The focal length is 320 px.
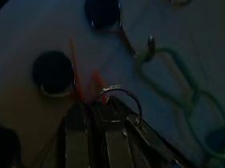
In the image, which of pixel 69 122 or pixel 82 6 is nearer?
pixel 69 122

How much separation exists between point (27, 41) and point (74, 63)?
0.88 inches

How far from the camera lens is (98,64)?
5.76 inches

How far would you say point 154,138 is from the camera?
0.358 ft

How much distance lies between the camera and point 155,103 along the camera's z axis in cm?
16.0

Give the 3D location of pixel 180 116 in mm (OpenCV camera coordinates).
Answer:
(32, 16, 166)

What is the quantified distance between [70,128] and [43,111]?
1.74 inches

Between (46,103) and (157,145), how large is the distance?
0.049m

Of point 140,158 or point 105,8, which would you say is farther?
point 105,8

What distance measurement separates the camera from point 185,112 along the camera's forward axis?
16.7 centimetres

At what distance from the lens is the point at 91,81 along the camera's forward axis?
0.470 feet

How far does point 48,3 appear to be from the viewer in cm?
13.7

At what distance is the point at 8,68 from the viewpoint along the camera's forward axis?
0.125 meters

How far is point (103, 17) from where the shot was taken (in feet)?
0.488

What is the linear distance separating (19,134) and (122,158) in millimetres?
58

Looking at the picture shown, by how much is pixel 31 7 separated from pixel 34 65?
25 mm

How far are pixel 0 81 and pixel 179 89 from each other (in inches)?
3.50

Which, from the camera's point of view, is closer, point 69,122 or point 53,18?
point 69,122

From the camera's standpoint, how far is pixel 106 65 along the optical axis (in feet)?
0.487

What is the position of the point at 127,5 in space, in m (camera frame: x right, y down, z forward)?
(0.007, -0.038, 0.159)

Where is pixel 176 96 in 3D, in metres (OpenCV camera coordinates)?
(0.031, 0.006, 0.166)
